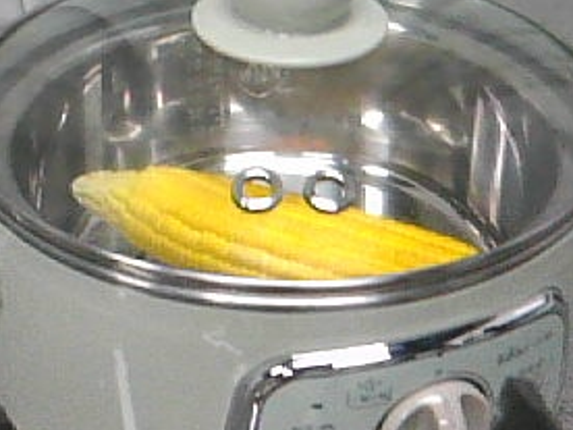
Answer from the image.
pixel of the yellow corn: (264, 231)
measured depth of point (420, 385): 12.0in
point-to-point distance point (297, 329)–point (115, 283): 2.2in
